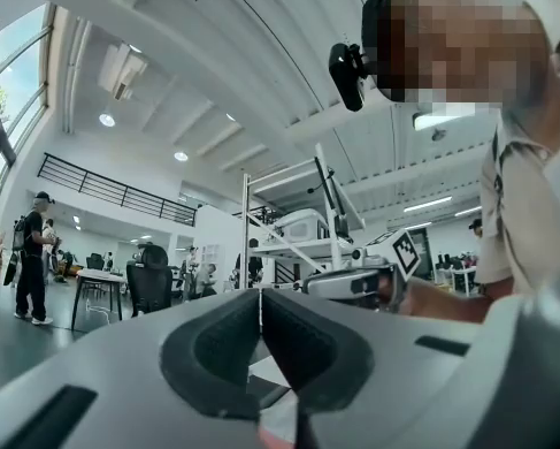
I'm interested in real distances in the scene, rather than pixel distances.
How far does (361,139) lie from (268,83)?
60.94 inches

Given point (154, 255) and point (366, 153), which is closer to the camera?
point (154, 255)

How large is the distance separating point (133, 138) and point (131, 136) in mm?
125

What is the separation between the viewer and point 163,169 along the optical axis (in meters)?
5.62

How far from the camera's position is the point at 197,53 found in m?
0.82

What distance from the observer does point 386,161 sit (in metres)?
2.72

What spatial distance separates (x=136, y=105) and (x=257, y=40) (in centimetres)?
521.1

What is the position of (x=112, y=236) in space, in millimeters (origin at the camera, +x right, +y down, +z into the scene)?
(-5564, 606, 4285)

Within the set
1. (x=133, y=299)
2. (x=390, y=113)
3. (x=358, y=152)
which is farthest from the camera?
(x=358, y=152)

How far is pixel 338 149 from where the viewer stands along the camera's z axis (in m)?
2.41

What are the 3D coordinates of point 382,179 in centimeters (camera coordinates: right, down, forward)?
(202.9, -83.7, 312.9)

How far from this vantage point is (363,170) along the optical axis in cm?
303.1

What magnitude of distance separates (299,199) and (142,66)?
15.973ft

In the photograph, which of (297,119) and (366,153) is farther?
(366,153)

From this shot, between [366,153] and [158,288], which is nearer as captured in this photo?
[158,288]

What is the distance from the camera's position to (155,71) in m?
2.50

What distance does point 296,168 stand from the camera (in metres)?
1.08

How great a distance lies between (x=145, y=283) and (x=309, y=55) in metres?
2.35

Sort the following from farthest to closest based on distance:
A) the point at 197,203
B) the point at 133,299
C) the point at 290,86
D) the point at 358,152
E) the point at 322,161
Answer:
the point at 197,203, the point at 358,152, the point at 290,86, the point at 133,299, the point at 322,161

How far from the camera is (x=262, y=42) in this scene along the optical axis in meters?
0.94

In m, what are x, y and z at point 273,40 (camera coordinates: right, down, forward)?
(-0.005, -1.463, 0.941)

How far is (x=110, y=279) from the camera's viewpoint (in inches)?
67.79

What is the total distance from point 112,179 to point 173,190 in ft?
7.60
